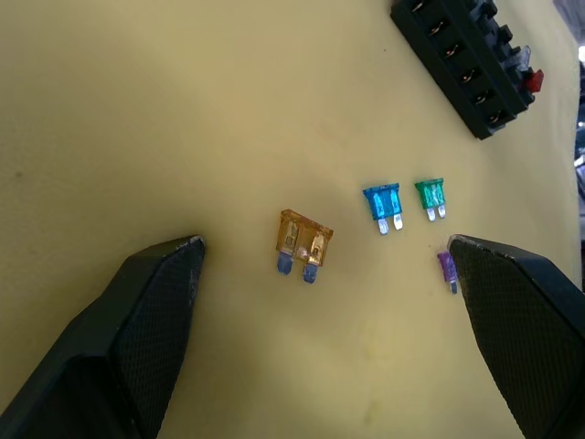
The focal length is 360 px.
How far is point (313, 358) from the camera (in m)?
0.103
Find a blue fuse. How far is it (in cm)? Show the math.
Pixel: (385, 205)
Opposite edges: (380, 187), (388, 232)
Apparent span = √((388 - 380)² + (232 - 187)²) = 46 px
Physical span ≈ 1.7 cm
Depth = focal length × physical span / apparent span = 360 × 1.7 / 46 = 13.3 cm
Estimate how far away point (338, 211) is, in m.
0.124
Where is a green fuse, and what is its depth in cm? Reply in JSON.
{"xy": [430, 189], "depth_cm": 15.9}
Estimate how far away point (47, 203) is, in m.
0.075
